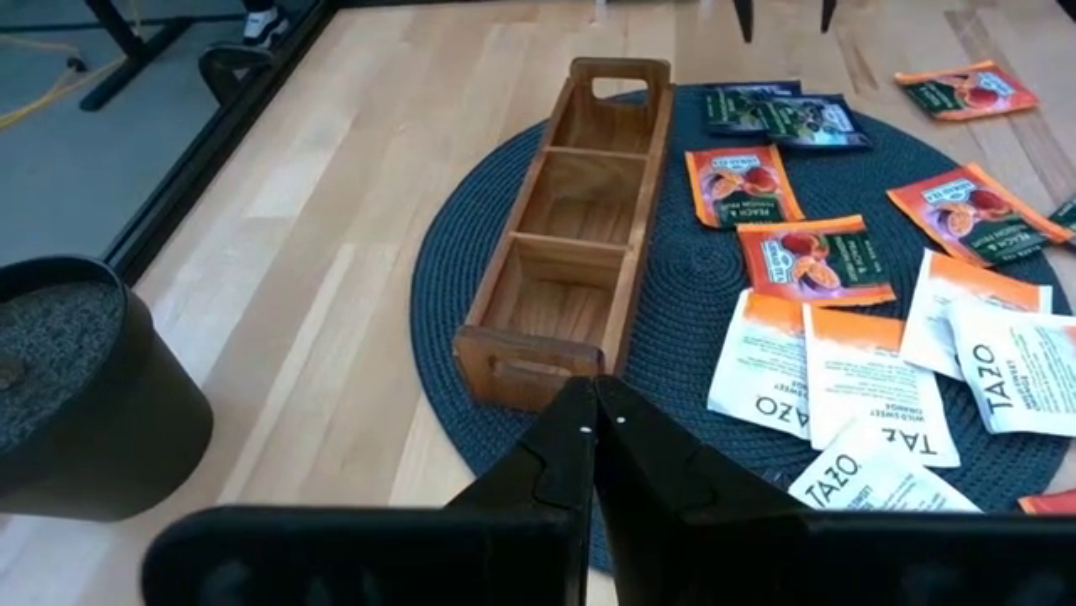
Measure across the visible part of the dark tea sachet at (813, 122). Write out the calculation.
Actual size ≈ 6.7 cm
Edges: (762, 122), (856, 122)
Size in pixels = 856 − 762 = 94 px
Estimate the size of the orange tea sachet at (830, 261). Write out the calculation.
Actual size ≈ 7.5 cm
Edges: (748, 269), (877, 258)
Size in pixels = √((877 − 748)² + (269 − 258)²) = 129 px
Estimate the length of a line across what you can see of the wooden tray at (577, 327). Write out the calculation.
Actual size ≈ 7.6 cm
Edges: (508, 217), (646, 247)
Size in pixels = √((646 − 508)² + (247 − 217)²) = 141 px
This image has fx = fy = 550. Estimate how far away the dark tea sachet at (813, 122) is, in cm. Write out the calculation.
Distance = focal length × actual size / size in pixels = 550 × 6.7 / 94 = 39.2 cm
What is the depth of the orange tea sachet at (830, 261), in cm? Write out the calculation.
Distance = focal length × actual size / size in pixels = 550 × 7.5 / 129 = 32.0 cm
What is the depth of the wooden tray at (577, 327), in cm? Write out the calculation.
Distance = focal length × actual size / size in pixels = 550 × 7.6 / 141 = 29.6 cm
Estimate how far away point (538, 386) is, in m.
0.26
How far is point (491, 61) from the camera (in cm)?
51.1
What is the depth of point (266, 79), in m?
0.51
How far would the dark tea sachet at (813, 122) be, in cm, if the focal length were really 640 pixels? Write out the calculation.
Distance = focal length × actual size / size in pixels = 640 × 6.7 / 94 = 45.6 cm
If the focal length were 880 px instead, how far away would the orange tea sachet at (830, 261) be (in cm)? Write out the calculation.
Distance = focal length × actual size / size in pixels = 880 × 7.5 / 129 = 51.2 cm
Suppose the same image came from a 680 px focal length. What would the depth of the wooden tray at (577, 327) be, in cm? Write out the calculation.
Distance = focal length × actual size / size in pixels = 680 × 7.6 / 141 = 36.7 cm
